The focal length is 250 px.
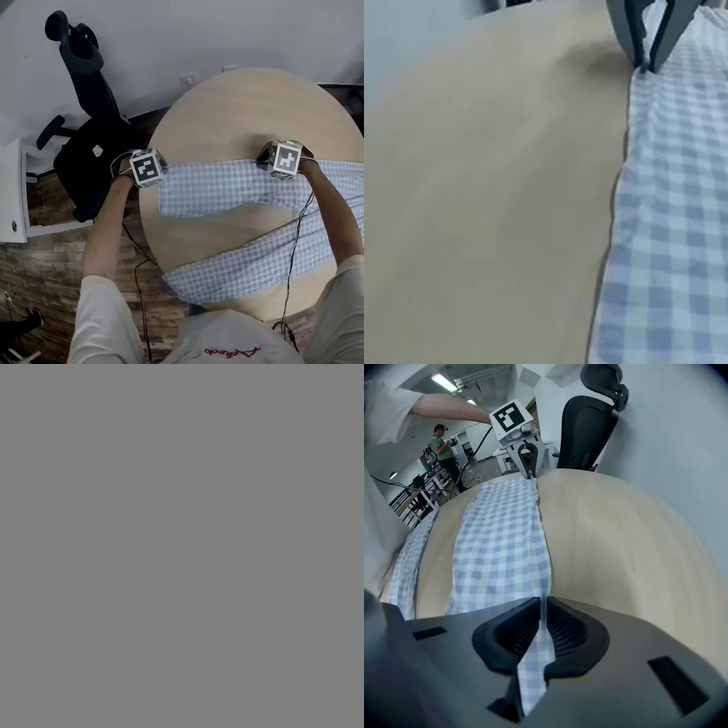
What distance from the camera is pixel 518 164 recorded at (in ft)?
0.654

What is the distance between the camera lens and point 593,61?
12.96 inches

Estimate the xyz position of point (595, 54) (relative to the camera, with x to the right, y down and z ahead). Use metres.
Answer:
(0.060, -0.177, 0.347)

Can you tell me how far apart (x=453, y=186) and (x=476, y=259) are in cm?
6.9

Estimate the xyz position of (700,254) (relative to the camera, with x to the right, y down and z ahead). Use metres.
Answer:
(0.090, 0.039, 0.126)

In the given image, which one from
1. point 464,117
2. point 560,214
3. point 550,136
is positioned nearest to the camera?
point 560,214

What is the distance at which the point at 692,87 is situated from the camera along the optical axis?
27.1 cm

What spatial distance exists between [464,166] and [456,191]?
0.086 feet

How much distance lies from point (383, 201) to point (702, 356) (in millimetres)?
243

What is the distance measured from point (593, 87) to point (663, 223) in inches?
7.16

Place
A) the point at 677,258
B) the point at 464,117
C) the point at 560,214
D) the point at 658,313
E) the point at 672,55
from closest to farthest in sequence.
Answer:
1. the point at 658,313
2. the point at 677,258
3. the point at 560,214
4. the point at 464,117
5. the point at 672,55

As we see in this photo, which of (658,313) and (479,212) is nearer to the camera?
(658,313)

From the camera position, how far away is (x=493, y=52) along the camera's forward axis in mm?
388

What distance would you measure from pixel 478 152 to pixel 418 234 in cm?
8.1

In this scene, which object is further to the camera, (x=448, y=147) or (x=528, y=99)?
(x=528, y=99)

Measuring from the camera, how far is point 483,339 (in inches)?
4.43

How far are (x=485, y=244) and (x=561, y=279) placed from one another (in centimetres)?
5.3

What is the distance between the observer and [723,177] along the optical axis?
168mm

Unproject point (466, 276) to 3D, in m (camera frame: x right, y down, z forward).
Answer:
(-0.047, 0.051, 0.140)

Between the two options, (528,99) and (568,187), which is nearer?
(568,187)

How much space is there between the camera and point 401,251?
0.160 metres

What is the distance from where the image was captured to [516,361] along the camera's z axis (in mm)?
102

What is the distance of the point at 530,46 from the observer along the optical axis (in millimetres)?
391
